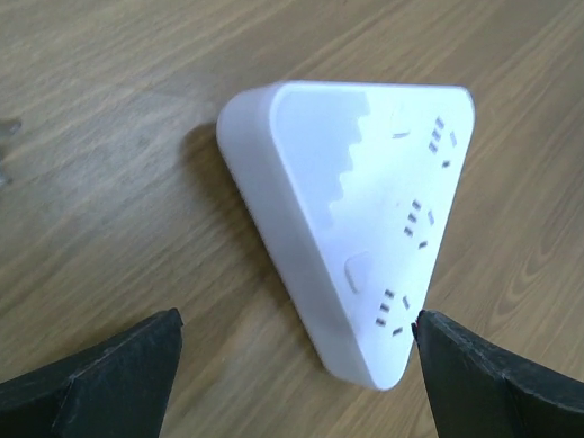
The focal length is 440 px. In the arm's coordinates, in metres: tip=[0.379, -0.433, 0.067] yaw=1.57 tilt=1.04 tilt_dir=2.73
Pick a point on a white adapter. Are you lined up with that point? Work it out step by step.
White adapter: at (347, 168)
Going straight down, the gripper lands at: (242, 310)
Offset right in the image ≈ 0.020 m
Offset up in the image ≈ 0.053 m
Image right, in the arm's axes = (cos(yaw), sin(yaw)) = (cos(1.57), sin(1.57)) = (0.001, 1.000)
Image up, in the arm's axes = (-sin(yaw), cos(yaw)) = (-1.000, 0.001)
Move = offset right × image right + offset up × image up = 0.020 × (0.001, 1.000) + 0.053 × (-1.000, 0.001) = (-0.053, 0.020) m
New position = tip + move = (0.379, -0.433) + (-0.053, 0.020) = (0.326, -0.413) m
Length of the move = √((-0.053)² + 0.020²) = 0.057 m
Lined up (within 0.02 m)? 0.057 ≥ 0.02, so no
